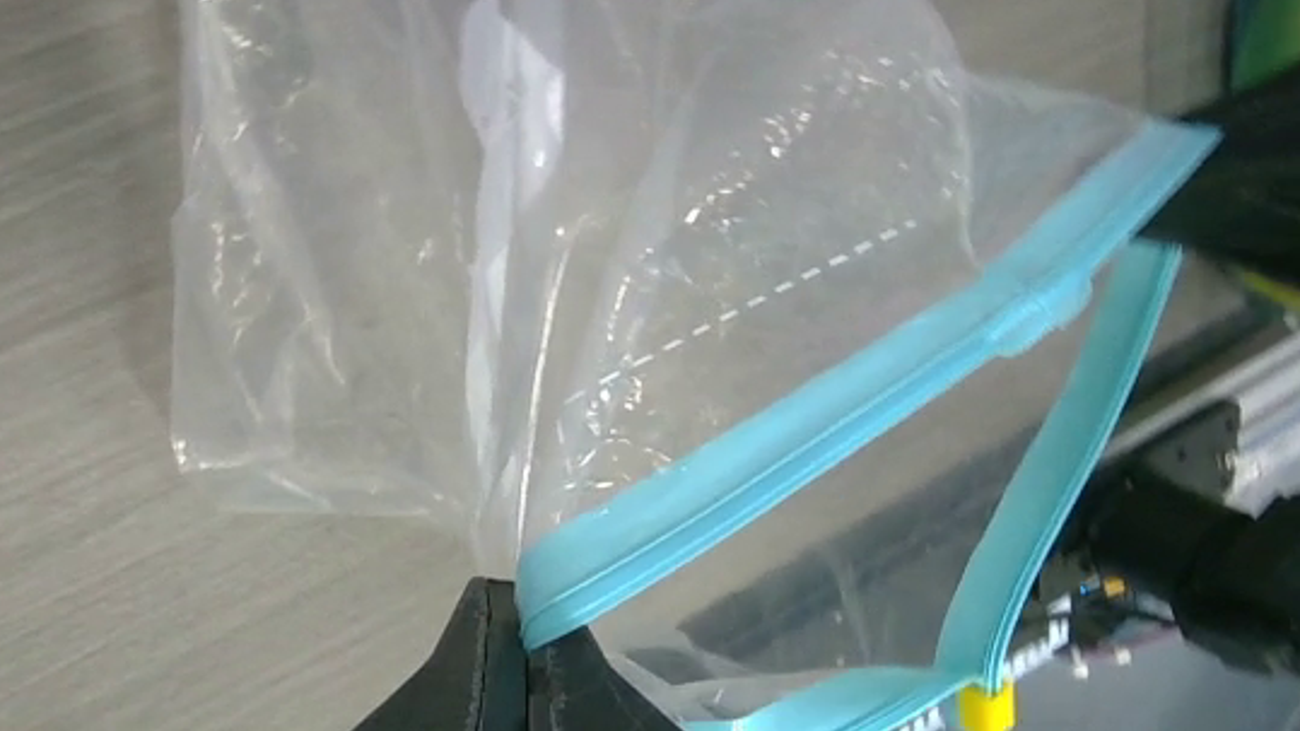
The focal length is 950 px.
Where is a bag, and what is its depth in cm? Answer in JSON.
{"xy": [613, 223], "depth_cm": 34.7}
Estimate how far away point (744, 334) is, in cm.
38.6
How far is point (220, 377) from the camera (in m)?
0.309
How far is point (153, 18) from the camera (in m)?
0.266
